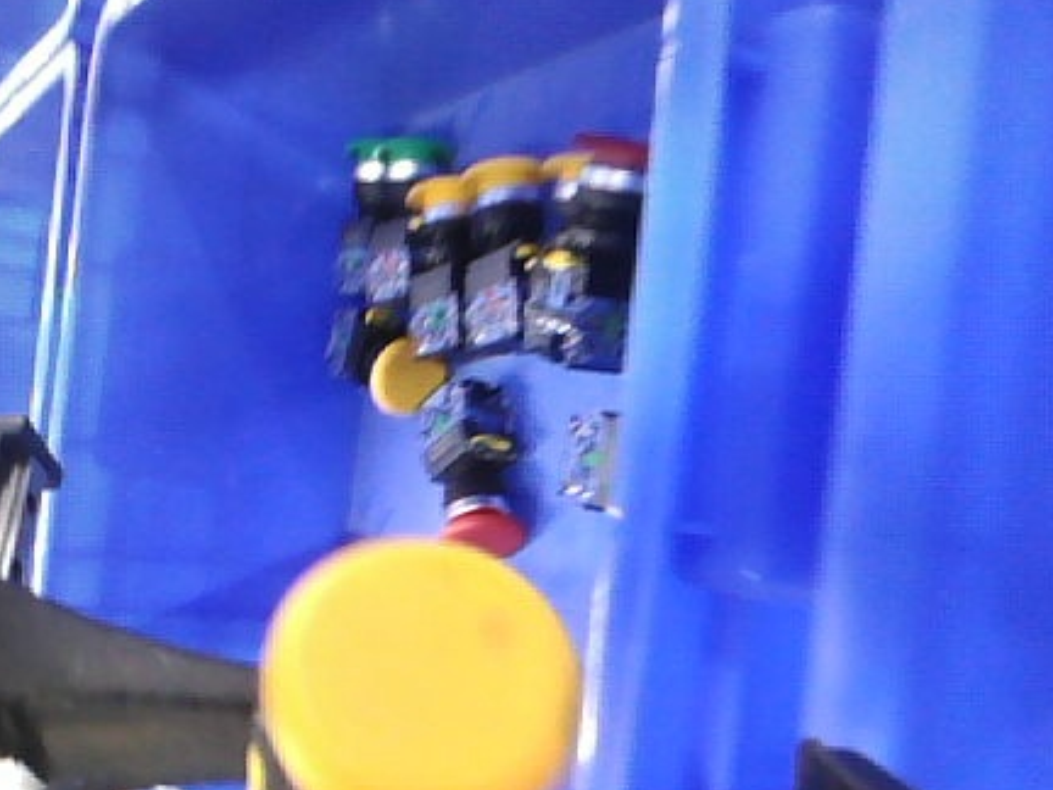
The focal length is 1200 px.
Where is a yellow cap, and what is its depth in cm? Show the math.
Position in the image: (420, 671)
Endpoints: (262, 699), (578, 699)
Size in the image = 578 - 262 = 316 px
True size ~ 3.9 cm
Distance from the camera = focal length * true size / size in the image = 1200 * 3.9 / 316 = 14.8 cm
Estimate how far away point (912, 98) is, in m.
0.183
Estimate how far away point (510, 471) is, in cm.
52.1
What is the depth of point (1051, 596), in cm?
18.1
